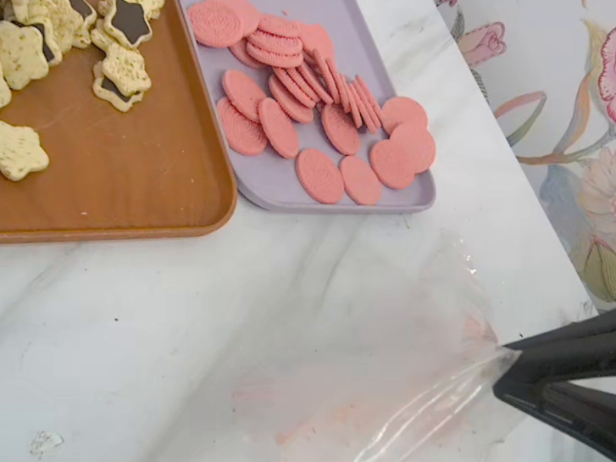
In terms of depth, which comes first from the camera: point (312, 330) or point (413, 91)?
Point (312, 330).

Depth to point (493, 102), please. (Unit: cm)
Approximately 78.2 centimeters.

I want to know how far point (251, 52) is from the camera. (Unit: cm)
Approximately 41.1 centimeters.

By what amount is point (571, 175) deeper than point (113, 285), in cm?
Approximately 44.4 centimeters.

